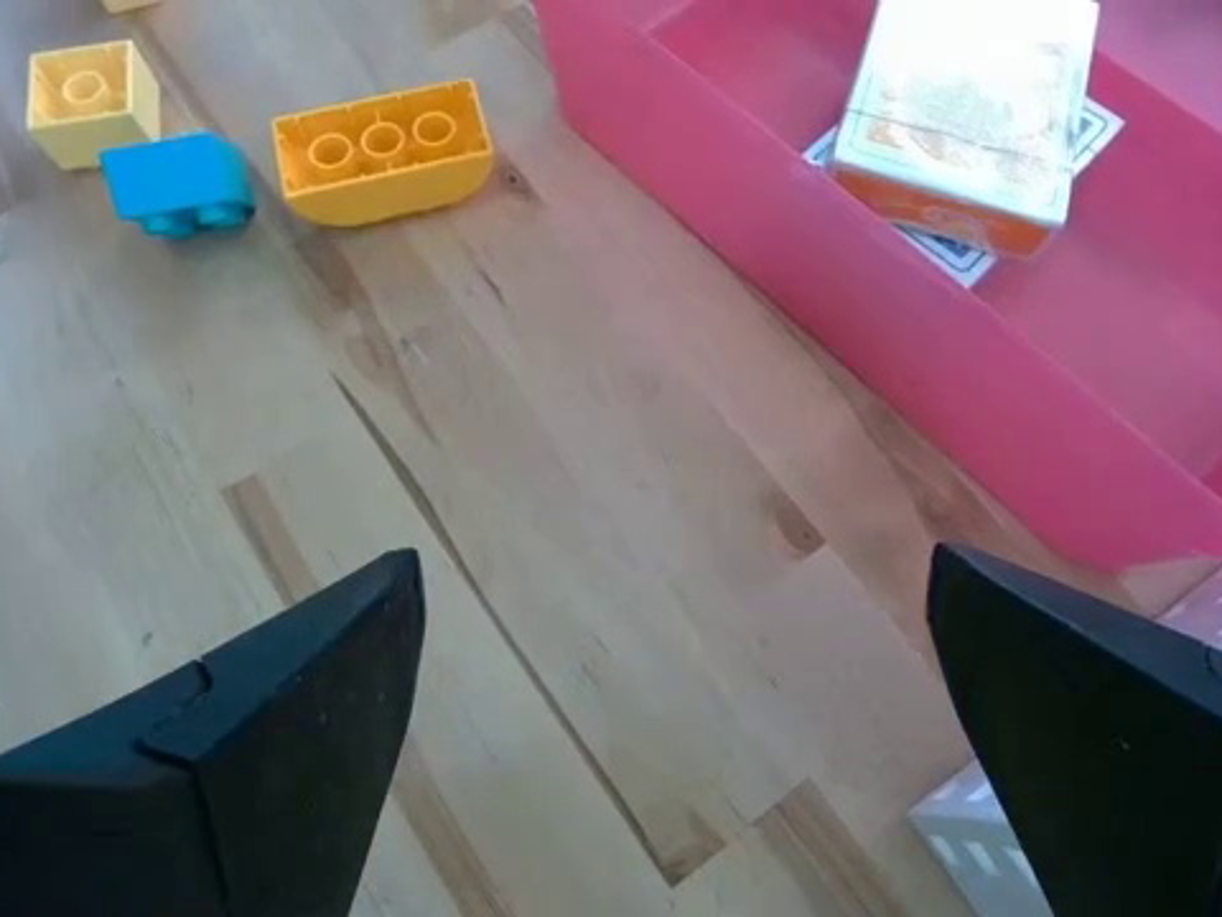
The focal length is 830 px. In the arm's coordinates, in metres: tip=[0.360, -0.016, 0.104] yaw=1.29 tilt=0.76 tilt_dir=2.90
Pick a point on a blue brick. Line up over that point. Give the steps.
Blue brick: at (176, 179)
Where the gripper would land: (677, 703)
Gap right in the image ~ -0.141 m
Gap up in the image ~ 0.142 m
Image right, in the arm's axes = (cos(yaw), sin(yaw)) = (cos(1.29), sin(1.29)) = (0.277, 0.961)
Image up, in the arm's axes = (-sin(yaw), cos(yaw)) = (-0.961, 0.277)
Move = gap right * image right + gap up * image up = -0.141 * (0.277, 0.961) + 0.142 * (-0.961, 0.277) = (-0.176, -0.096) m
Target = tip + move = (0.360, -0.016) + (-0.176, -0.096) = (0.184, -0.112) m
Distance to move = sqrt((-0.176)**2 + (-0.096)**2) = 0.200 m
Lined up before the move (within 0.02 m)? 0.200 >= 0.02, so no
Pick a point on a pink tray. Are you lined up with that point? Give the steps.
Pink tray: at (1172, 383)
Where the gripper would land: (677, 703)
Gap right in the image ~ 0.154 m
Gap up in the image ~ 0.094 m
Image right, in the arm's axes = (cos(yaw), sin(yaw)) = (cos(1.29), sin(1.29)) = (0.277, 0.961)
Image up, in the arm's axes = (-sin(yaw), cos(yaw)) = (-0.961, 0.277)
Move = gap right * image right + gap up * image up = 0.154 * (0.277, 0.961) + 0.094 * (-0.961, 0.277) = (-0.048, 0.174) m
Target = tip + move = (0.360, -0.016) + (-0.048, 0.174) = (0.312, 0.158) m
Distance to move = sqrt((-0.048)**2 + 0.174**2) = 0.180 m
Lined up (within 0.02 m)? 0.180 >= 0.02, so no
